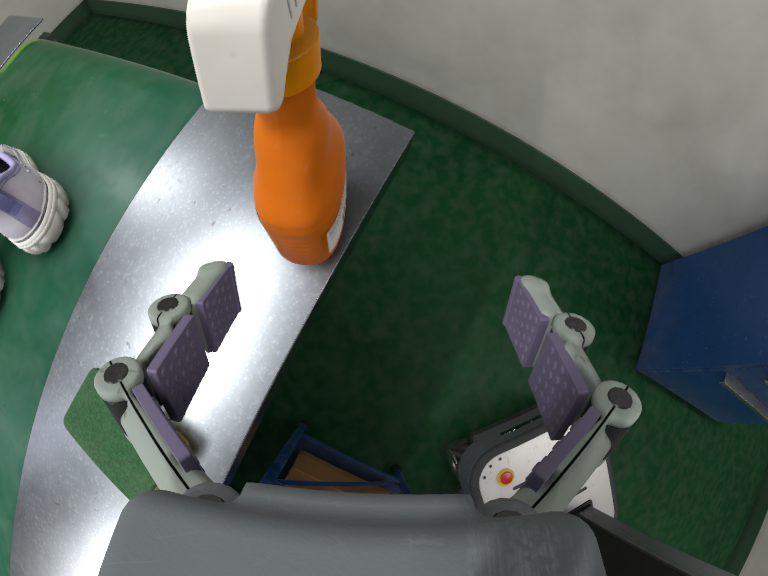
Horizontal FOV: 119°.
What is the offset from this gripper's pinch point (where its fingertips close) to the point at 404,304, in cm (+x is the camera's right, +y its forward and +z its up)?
(6.5, 95.9, -4.8)

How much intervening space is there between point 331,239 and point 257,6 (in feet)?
0.584

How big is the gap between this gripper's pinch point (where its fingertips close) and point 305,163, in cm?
7.1

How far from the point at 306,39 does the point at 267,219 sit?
0.343 feet

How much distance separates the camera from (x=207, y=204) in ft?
0.906

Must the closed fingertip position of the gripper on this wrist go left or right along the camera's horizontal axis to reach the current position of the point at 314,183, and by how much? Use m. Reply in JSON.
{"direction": "left", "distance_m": 0.030}

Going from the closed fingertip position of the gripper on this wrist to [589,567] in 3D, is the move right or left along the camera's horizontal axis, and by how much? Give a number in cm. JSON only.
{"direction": "right", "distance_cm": 3.3}

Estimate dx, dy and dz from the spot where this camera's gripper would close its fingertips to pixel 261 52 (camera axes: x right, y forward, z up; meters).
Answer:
(-0.026, -0.064, 0.061)

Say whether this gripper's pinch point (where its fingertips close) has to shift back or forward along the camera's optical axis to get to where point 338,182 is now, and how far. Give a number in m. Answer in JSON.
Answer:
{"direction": "forward", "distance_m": 0.059}

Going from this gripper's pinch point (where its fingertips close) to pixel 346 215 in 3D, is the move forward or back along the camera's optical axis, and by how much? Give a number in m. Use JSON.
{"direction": "forward", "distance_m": 0.146}

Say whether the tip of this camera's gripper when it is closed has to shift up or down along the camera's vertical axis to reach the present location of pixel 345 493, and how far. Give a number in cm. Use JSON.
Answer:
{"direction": "down", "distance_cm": 3.1}

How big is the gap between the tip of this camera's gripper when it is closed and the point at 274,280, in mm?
153

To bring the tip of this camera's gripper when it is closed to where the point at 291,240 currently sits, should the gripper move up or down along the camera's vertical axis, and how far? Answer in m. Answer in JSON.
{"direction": "up", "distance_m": 0.029}

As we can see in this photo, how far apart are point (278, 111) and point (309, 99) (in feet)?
0.045

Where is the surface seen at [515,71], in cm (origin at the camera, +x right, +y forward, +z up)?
(37.0, 87.2, 60.8)

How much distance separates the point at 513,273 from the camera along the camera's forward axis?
1153mm

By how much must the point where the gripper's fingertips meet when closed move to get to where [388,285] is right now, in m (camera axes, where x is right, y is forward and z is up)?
(0.018, 0.965, 0.009)

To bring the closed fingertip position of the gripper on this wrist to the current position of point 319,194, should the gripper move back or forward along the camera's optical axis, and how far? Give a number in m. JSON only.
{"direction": "forward", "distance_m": 0.044}

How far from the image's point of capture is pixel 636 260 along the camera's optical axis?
1222mm

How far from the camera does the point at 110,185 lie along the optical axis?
27.6 cm
